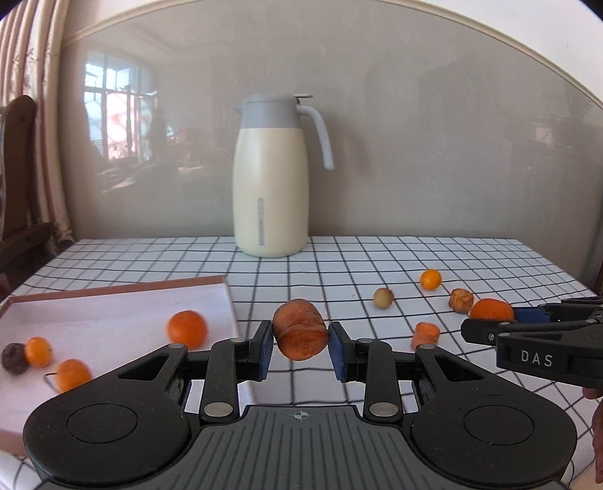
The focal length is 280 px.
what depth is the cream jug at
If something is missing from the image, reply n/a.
The depth is 42.3 centimeters.
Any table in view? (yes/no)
yes
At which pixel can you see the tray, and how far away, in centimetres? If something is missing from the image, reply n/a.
(113, 302), 28.5 centimeters
